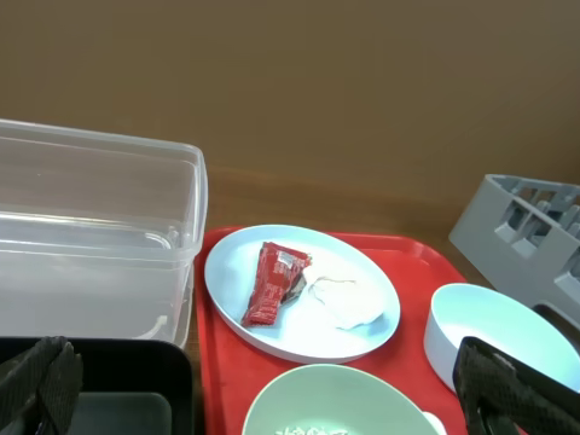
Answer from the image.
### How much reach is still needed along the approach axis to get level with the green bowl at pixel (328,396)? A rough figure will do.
Approx. 11 cm.

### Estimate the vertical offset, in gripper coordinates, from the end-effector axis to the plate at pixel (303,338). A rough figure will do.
16 cm down.

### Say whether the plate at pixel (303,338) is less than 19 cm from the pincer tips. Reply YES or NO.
NO.

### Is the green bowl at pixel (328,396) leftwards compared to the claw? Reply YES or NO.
NO.

